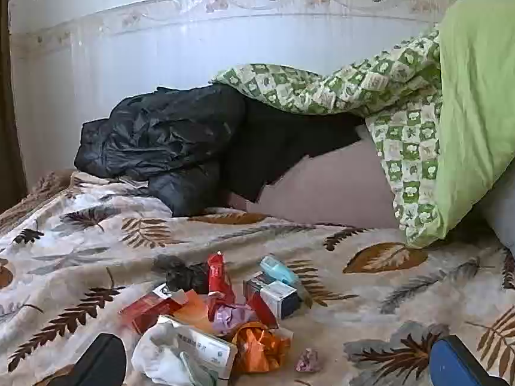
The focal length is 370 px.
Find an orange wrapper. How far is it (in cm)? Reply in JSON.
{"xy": [260, 345], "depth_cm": 36.9}
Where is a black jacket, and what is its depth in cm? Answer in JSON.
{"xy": [165, 143], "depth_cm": 80.6}
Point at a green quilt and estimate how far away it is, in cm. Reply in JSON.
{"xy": [464, 97], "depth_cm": 55.3}
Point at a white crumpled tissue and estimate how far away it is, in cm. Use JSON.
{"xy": [165, 357], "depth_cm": 35.4}
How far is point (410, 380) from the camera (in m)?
0.380
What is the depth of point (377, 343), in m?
0.446
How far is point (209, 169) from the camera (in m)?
0.797
